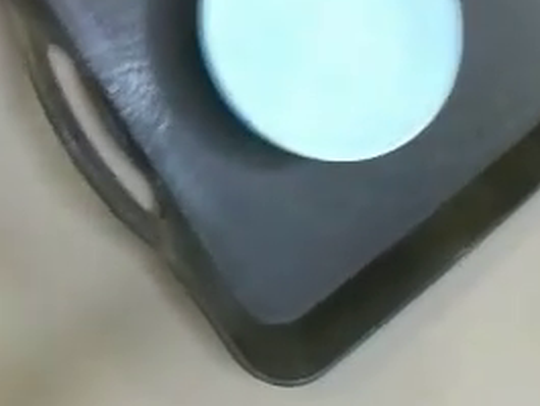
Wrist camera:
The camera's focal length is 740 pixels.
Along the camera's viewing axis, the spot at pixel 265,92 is 27.6 centimeters out.
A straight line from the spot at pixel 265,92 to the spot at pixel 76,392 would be 15.4 centimeters long.
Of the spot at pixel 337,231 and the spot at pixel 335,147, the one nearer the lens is the spot at pixel 335,147.
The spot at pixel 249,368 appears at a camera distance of 31.5 centimeters.
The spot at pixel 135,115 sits 31.1 centimeters from the camera.
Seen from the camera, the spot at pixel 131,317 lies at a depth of 32.0 centimeters.
